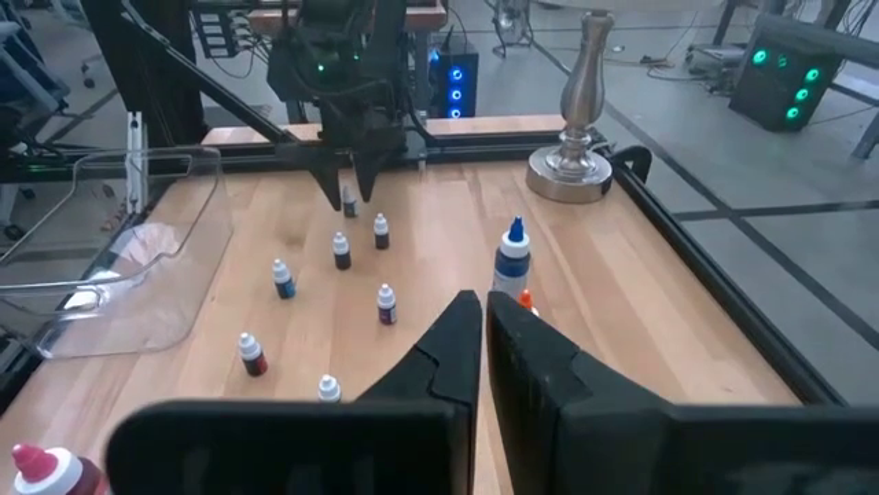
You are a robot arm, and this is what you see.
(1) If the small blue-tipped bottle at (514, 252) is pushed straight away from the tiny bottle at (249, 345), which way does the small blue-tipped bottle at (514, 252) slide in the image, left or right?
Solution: right
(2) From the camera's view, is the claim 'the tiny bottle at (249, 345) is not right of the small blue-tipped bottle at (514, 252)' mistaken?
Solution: no
